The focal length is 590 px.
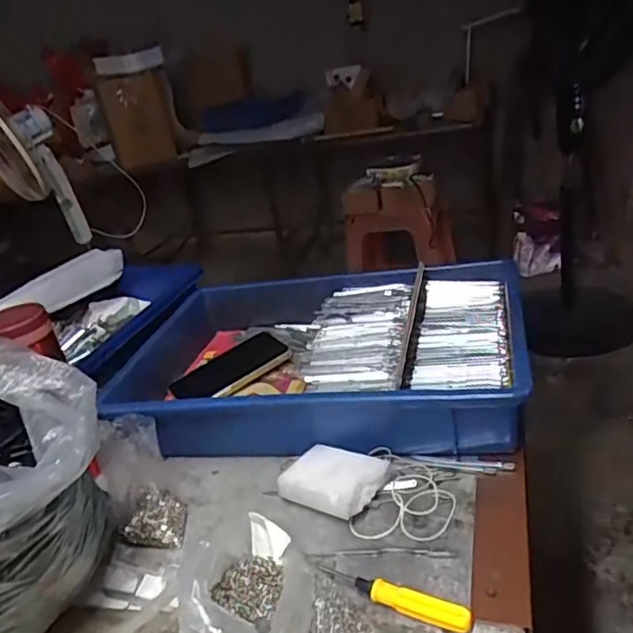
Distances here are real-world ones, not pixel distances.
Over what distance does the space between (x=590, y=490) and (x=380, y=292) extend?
31.36 inches

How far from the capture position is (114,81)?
1.860m

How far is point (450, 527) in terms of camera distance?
46.2cm

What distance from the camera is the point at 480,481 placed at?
500 millimetres

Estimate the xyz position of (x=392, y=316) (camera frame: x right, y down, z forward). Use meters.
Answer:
(0.088, -0.001, 0.683)

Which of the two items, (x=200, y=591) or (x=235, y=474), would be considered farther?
(x=235, y=474)

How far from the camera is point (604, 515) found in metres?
1.171

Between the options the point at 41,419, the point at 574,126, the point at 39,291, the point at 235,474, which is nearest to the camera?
the point at 41,419

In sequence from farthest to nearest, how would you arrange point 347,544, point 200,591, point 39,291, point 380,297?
point 39,291
point 380,297
point 347,544
point 200,591

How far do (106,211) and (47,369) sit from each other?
1.690m

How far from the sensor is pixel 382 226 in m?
1.783

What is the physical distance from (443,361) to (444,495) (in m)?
0.138

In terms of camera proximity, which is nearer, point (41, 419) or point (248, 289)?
point (41, 419)

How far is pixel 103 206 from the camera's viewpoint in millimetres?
1977

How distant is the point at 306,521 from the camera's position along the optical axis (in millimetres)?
504

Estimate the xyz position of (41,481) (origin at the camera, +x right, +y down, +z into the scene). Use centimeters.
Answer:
(-16.2, 9.7, 34.8)

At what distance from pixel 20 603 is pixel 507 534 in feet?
1.205

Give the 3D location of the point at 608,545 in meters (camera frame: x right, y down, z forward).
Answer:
(0.555, 0.436, 1.120)

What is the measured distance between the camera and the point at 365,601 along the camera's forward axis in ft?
1.374

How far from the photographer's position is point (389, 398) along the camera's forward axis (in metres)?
0.500

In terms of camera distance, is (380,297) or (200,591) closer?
(200,591)

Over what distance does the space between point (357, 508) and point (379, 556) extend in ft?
0.136

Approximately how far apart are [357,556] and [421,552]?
49 mm
